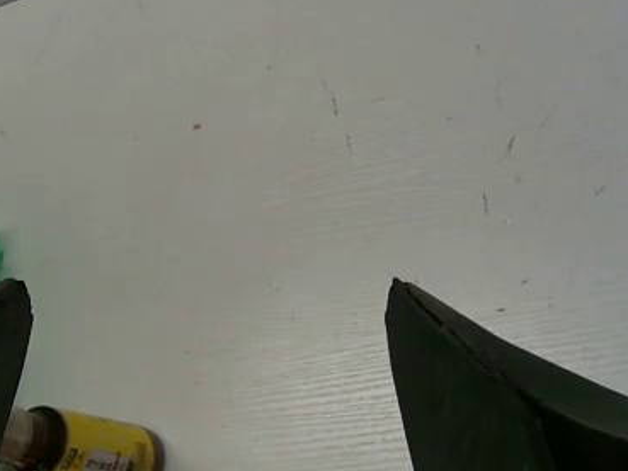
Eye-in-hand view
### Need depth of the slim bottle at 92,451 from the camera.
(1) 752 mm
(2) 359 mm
(2) 359 mm

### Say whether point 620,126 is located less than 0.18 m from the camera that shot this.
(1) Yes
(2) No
(2) No

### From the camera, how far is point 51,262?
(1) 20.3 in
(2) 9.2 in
(1) 20.3 in

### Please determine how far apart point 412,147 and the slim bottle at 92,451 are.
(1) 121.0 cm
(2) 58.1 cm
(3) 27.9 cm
(3) 27.9 cm

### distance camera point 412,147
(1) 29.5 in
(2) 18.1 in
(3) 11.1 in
(2) 18.1 in

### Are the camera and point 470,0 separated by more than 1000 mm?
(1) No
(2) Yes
(1) No

